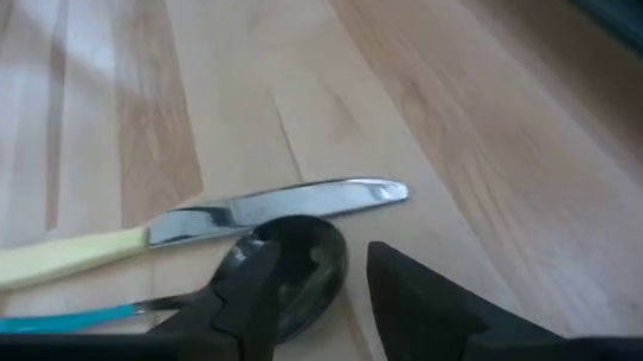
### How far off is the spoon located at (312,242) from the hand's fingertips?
roughly 1.7 cm

